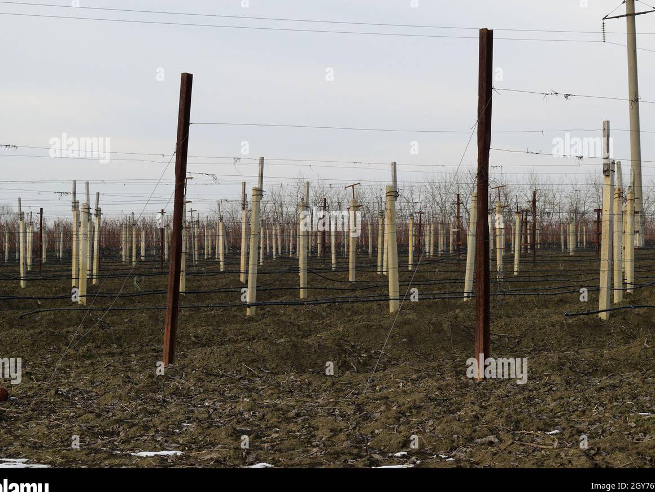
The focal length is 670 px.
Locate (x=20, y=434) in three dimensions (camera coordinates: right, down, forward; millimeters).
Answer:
(-2738, 1675, 5979)

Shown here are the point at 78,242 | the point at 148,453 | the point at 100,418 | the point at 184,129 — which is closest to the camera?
the point at 148,453

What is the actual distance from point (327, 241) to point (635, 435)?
118ft

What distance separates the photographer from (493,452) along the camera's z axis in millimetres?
5181

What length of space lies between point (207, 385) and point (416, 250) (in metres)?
25.2

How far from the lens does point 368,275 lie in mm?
18977

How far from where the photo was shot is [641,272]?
1901 centimetres

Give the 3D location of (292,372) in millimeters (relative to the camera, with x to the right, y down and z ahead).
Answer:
(-457, 1662, 8809)

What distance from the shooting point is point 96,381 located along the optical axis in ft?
27.0

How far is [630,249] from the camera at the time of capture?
13.2m

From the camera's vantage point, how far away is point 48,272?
21754 millimetres

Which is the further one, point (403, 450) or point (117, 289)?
point (117, 289)

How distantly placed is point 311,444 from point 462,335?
533cm

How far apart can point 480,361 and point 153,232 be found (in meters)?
43.2

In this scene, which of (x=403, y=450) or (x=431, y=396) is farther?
(x=431, y=396)

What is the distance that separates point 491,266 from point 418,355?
47.1 feet

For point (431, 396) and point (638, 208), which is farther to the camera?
point (638, 208)

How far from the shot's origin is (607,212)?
10561 mm

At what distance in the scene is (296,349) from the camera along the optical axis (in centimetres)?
934

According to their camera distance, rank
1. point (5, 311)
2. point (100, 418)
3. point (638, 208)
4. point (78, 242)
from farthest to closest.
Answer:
point (638, 208), point (78, 242), point (5, 311), point (100, 418)

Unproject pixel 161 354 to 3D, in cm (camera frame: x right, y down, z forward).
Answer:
(-242, 159, 979)

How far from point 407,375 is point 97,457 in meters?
4.00

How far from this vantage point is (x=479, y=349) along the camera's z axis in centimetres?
768
